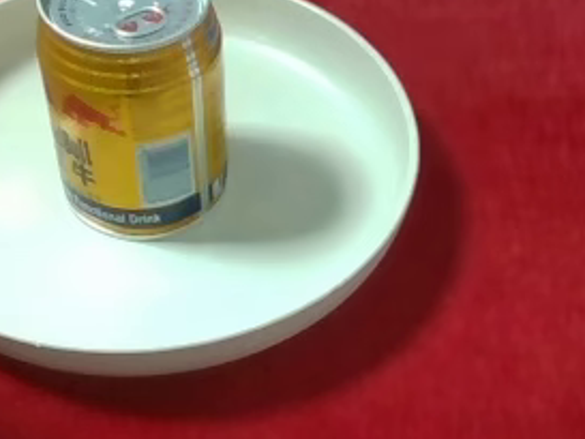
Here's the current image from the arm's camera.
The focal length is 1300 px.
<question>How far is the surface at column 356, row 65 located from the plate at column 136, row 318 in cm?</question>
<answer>14.9 centimeters</answer>
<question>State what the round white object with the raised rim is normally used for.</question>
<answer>Holding or serving food</answer>
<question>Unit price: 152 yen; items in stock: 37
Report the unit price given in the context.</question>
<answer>152 yen</answer>
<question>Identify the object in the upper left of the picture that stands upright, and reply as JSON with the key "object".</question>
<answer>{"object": "drink can"}</answer>
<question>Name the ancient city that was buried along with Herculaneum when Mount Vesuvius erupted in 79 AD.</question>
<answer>Pompeii</answer>
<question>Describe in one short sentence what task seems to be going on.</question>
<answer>A drink can seems to be being placed on or picked up from a white plate.</answer>
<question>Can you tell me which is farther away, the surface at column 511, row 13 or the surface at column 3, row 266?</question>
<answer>the surface at column 511, row 13</answer>
